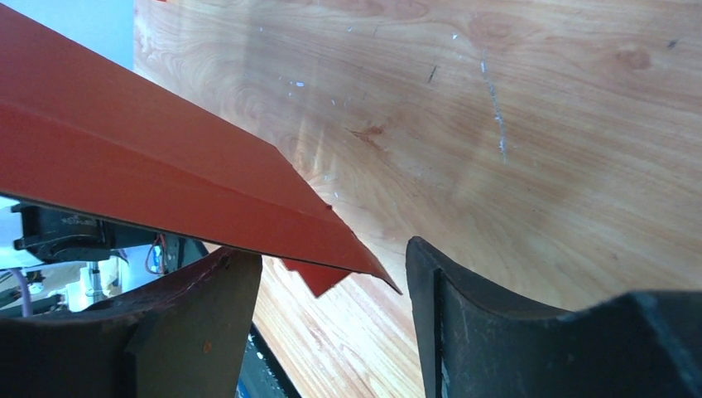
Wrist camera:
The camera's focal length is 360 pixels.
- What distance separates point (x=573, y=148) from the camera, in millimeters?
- approx. 117 millimeters
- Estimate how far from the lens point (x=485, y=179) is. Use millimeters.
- approx. 141 millimeters
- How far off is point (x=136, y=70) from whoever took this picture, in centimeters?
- approx. 59.7 centimeters
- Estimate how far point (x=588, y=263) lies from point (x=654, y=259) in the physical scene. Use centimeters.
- approx. 1.7 centimeters
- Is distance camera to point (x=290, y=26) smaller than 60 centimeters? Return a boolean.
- true
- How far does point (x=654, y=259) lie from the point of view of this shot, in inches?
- approx. 4.1 inches
